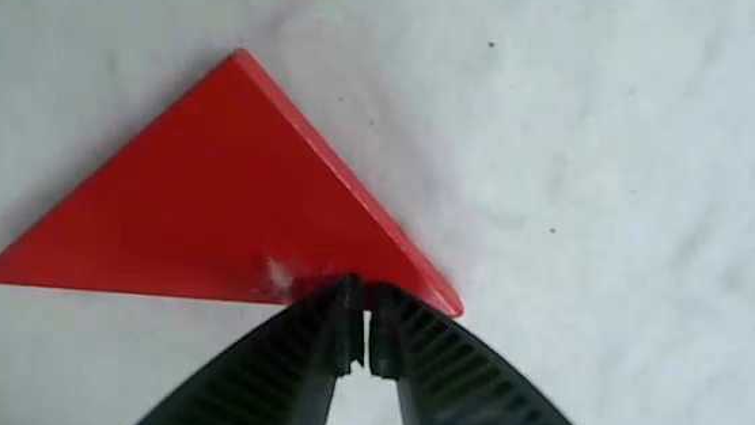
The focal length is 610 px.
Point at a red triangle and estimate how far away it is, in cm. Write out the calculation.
Location: (230, 202)
Opposite edges: (220, 298), (238, 51)
Span in the image = √((238 - 220)² + (298 - 51)²) = 248 px
Real span ≈ 4.8 cm
Depth = focal length × real span / span in the image = 610 × 4.8 / 248 = 11.8 cm
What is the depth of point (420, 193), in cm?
12.4
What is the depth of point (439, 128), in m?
0.120
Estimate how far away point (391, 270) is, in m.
0.121
